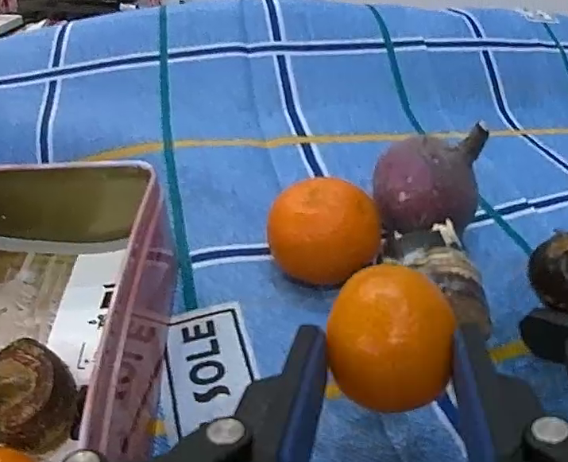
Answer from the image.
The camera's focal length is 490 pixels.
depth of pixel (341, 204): 19 cm
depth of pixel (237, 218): 24 cm
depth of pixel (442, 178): 20 cm
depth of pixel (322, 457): 14 cm
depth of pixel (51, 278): 21 cm
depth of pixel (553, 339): 13 cm
